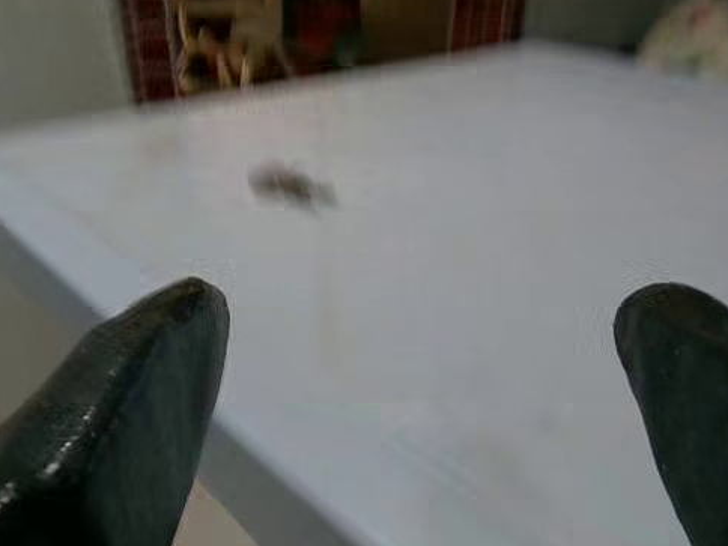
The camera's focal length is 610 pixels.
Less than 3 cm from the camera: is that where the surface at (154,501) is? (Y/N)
N.
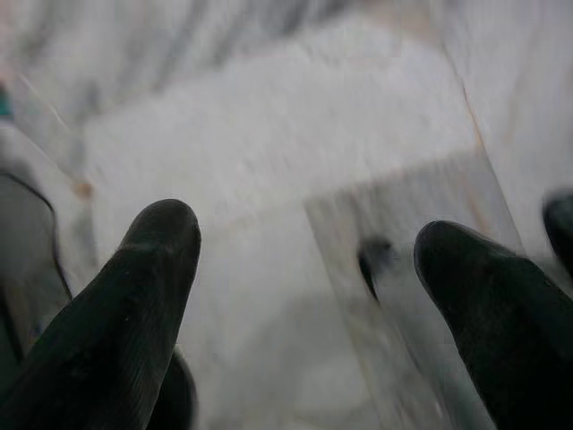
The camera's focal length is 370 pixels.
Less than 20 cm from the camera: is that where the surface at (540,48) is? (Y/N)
N.
